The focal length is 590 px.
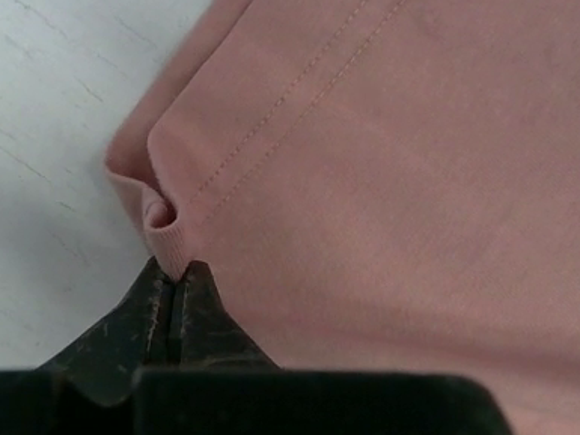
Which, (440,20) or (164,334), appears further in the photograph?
(440,20)

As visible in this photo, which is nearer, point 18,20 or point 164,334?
point 164,334

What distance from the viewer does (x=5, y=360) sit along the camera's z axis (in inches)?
6.53

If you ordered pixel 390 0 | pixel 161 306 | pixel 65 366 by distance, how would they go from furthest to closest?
pixel 390 0 > pixel 161 306 > pixel 65 366

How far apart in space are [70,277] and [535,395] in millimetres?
128

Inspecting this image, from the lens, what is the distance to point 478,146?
148 mm

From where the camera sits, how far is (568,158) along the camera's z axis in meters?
0.149

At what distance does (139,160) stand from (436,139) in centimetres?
7.3

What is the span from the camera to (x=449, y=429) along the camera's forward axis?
0.034 m

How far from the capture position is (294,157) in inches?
5.85

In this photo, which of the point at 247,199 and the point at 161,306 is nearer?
the point at 161,306

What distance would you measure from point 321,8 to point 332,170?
3.9 cm

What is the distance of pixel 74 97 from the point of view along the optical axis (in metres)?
0.145

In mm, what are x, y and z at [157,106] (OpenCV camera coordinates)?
(-33, -28, 145)

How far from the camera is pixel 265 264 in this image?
155mm

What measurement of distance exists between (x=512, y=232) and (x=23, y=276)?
0.130 metres

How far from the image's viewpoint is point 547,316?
0.158 metres

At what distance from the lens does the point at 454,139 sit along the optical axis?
0.484 ft

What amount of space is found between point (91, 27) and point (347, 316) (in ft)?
0.324

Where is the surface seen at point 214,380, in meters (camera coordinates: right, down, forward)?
(-0.004, 0.010, 0.035)

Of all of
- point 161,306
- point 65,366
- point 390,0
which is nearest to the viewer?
point 65,366

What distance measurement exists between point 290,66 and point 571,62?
0.207ft

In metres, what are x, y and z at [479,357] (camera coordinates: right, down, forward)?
(0.048, 0.036, 0.162)
